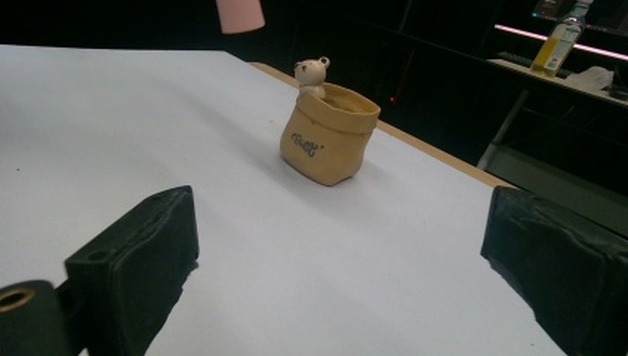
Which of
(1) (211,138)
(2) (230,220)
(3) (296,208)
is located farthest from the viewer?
(1) (211,138)

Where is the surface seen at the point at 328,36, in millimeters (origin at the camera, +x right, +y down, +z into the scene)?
(73, -703, 1598)

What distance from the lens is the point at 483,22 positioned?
4.521ft

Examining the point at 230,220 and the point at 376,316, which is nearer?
the point at 376,316

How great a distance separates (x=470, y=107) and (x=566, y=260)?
175.3 cm

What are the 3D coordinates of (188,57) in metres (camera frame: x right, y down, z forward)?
(-0.220, -0.213, 0.567)

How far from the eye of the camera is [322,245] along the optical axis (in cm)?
23.9

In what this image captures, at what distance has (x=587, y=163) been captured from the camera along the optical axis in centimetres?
139.6

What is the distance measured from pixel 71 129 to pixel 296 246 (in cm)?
23.4

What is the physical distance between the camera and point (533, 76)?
3.228 feet

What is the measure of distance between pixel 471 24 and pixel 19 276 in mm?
1681

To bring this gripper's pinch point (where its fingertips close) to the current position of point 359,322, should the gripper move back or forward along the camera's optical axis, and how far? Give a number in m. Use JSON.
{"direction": "forward", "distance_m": 0.077}

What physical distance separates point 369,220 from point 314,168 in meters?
0.069

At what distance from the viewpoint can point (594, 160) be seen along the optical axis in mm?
1380

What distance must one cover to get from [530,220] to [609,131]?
1744mm

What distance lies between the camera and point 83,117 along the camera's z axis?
312 millimetres

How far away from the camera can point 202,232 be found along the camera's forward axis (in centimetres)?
22.1

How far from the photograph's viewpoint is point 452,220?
0.313 m

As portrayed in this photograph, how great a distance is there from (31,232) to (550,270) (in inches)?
9.78

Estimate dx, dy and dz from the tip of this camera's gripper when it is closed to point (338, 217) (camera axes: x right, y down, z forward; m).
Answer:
(0.012, 0.027, 0.161)

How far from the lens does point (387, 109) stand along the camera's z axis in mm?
2013

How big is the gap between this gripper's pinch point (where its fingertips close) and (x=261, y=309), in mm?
104

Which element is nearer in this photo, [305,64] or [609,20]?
[305,64]

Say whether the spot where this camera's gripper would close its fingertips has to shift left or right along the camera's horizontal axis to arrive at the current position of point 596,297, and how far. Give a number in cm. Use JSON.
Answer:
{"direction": "right", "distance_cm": 4.2}

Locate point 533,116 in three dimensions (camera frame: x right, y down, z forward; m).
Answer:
(1.010, -0.281, 1.463)

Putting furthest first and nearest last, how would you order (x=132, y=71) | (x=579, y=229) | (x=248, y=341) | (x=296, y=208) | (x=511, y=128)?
(x=511, y=128)
(x=132, y=71)
(x=296, y=208)
(x=248, y=341)
(x=579, y=229)

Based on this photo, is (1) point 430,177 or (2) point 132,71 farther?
(2) point 132,71
